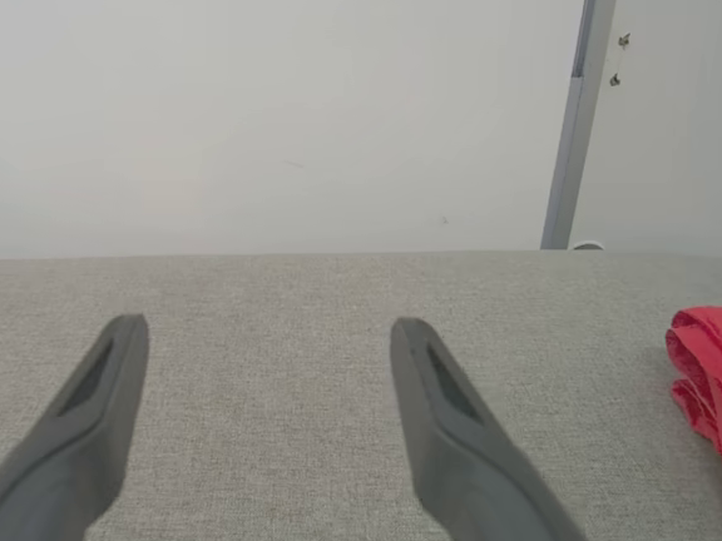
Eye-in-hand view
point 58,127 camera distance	548 millimeters
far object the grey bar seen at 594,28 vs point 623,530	the grey bar seen at 594,28
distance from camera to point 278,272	418 millimeters
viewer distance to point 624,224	729 millimeters
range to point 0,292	390 millimeters
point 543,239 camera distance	682 millimeters
